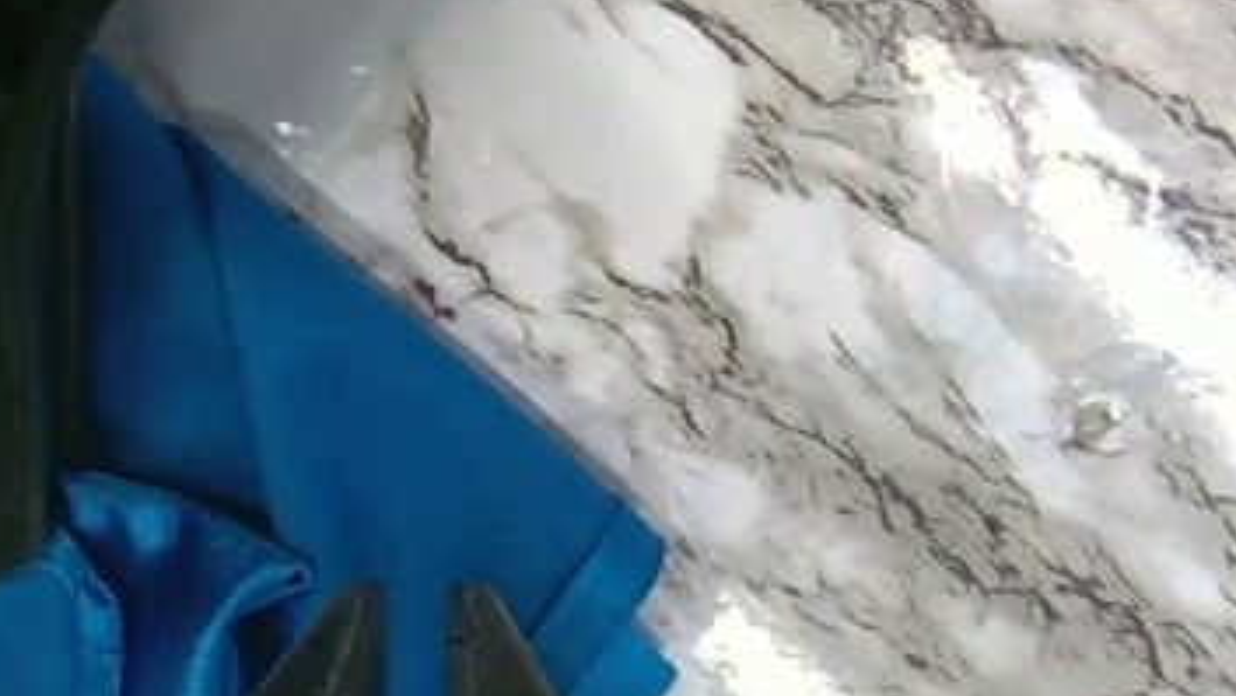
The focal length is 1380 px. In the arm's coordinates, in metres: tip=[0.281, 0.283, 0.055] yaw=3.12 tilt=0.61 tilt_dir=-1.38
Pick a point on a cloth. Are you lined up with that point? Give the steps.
Cloth: pixel (302, 449)
Spot straight below the gripper: (459, 523)
Error right in the picture: about -0.020 m
Error up in the picture: about 0.010 m
Picture right, in the arm's axes = (cos(yaw), sin(yaw)) = (cos(3.12), sin(3.12)) = (-1.000, 0.022)
Picture up, in the arm's axes = (-sin(yaw), cos(yaw)) = (-0.022, -1.000)
Move = error right * picture right + error up * picture up = -0.020 * (-1.000, 0.022) + 0.010 * (-0.022, -1.000) = (0.020, -0.010) m
Goal = tip + move = (0.281, 0.283) + (0.020, -0.010) = (0.301, 0.273) m
Distance to move = sqrt(0.020^2 + (-0.010)^2) = 0.022 m
Lined up (within 0.02 m)? 0.022 >= 0.02, so no
